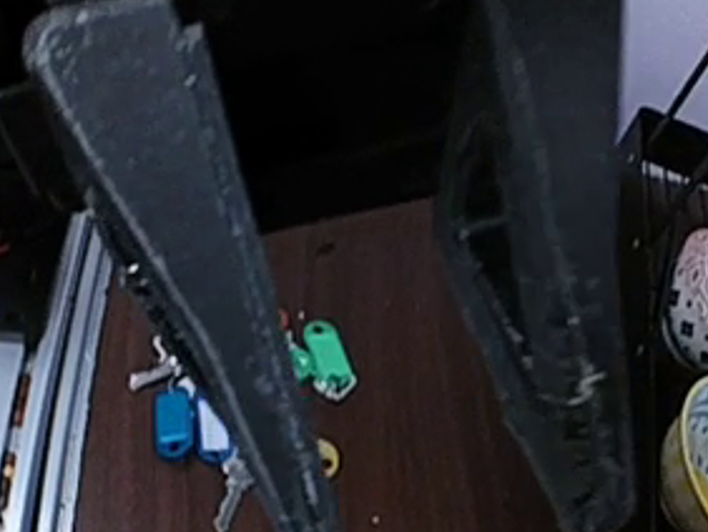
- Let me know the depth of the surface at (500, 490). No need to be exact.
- 49 cm
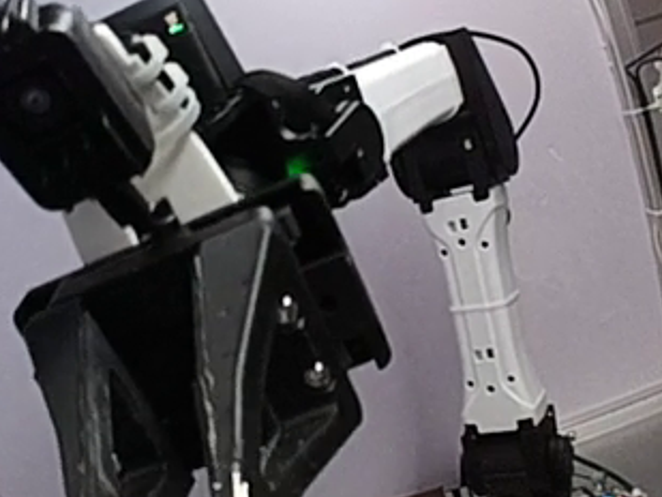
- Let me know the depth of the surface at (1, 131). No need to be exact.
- 16 cm
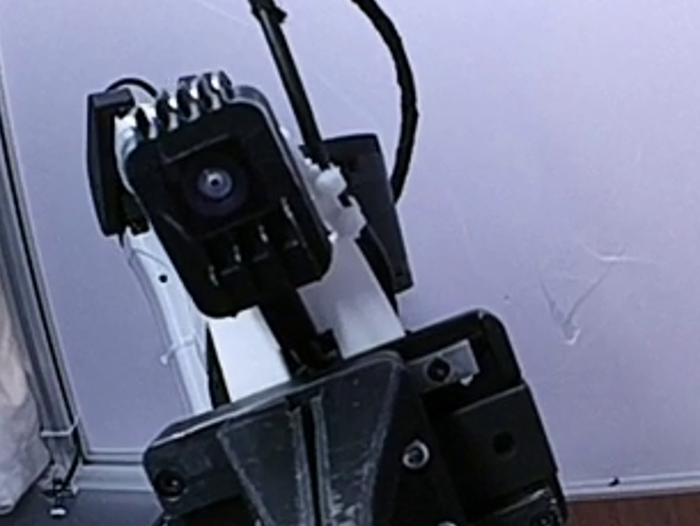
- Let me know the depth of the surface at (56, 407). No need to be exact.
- 74 cm
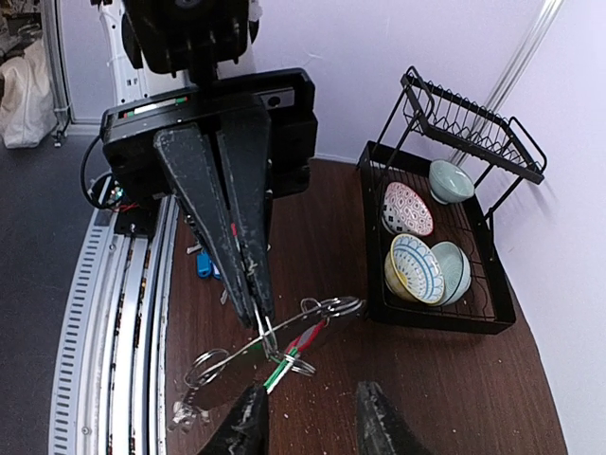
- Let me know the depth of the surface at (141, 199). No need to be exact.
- 15 cm
